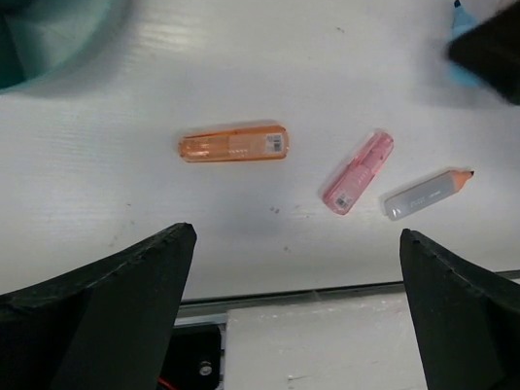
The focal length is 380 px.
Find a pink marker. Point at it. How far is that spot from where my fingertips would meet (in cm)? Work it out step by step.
Where the fingertips would meet: pixel (294, 235), depth ≈ 14.9 cm
Pink marker: pixel (356, 176), depth ≈ 34.3 cm
Forward = object depth - fingertip depth = 34.3 - 14.9 = 19.4 cm
Right of the fingertips ≈ 4.7 cm
Down from the fingertips ≈ -3.1 cm
Straight-line distance = √(forward² + right² + down²) = √(19.4² + 4.7² + (-3.1)²) = 20.2 cm
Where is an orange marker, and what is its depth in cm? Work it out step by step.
Location: (248, 144)
Edges: (179, 149), (288, 141)
Span in the image = √((288 - 179)² + (149 - 141)²) = 109 px
Physical span ≈ 8.5 cm
Distance from the camera = focal length · physical span / span in the image = 380 · 8.5 / 109 = 29.6 cm
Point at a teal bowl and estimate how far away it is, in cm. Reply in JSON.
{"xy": [45, 37], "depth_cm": 22.4}
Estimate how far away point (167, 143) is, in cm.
29.0
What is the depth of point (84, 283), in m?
0.086
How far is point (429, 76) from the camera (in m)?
0.350
